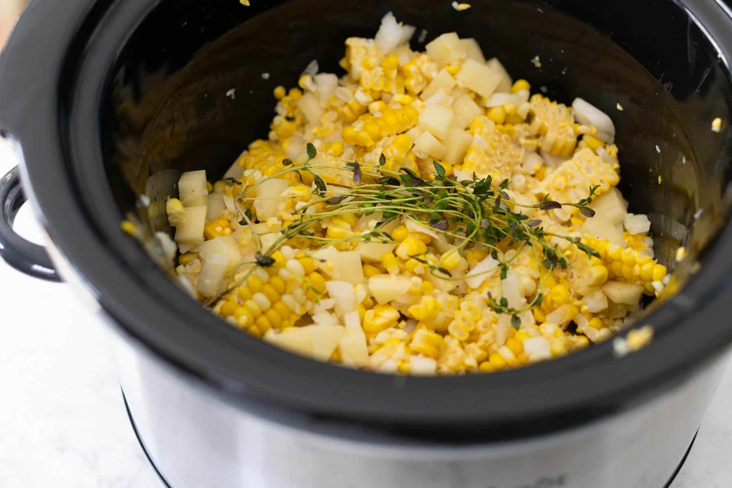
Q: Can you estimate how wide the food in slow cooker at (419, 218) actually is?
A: The food in slow cooker at (419, 218) has a width of 21.2 centimeters.
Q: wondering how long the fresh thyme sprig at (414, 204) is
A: The length of the fresh thyme sprig at (414, 204) is about 15.9 centimeters.
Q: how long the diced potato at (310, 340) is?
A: The longest measurement of the diced potato at (310, 340) is around 3.0 centimeters.
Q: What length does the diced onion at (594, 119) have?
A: In real life, the diced onion at (594, 119) is about 2.6 centimeters long.
